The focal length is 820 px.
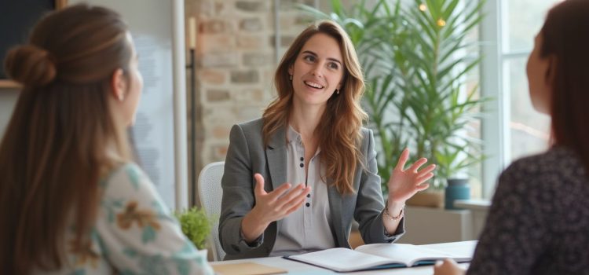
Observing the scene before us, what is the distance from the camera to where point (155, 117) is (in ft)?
12.5

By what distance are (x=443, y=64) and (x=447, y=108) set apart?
26 cm

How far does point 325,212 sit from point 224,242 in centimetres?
35

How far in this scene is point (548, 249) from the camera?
1283mm

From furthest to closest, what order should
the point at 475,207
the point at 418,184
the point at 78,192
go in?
the point at 475,207 → the point at 418,184 → the point at 78,192

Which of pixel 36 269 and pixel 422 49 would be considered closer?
pixel 36 269

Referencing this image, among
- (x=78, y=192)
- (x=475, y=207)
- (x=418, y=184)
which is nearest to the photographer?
(x=78, y=192)

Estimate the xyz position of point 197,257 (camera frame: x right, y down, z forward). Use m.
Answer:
(-0.16, 0.19, 1.33)

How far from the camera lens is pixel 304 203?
2584mm

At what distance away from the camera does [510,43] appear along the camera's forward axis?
4336mm

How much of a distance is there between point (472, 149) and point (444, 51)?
561 mm

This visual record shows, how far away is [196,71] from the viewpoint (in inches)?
180

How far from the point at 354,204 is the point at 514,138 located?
1951 millimetres

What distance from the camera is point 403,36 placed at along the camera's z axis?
4.09m

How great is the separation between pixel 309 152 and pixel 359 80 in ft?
1.05

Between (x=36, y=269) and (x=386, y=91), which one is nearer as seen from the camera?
(x=36, y=269)

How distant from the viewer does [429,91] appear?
4.03 meters

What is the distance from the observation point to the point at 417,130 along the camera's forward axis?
13.5 feet

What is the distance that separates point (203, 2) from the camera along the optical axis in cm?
452

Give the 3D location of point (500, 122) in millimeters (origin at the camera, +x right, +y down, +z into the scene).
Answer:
(1091, -77, 4352)

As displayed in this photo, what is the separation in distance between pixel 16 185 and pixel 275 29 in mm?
3445

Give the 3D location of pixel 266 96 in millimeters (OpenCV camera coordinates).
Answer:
(-158, -234, 4668)

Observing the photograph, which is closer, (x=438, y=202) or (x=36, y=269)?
(x=36, y=269)
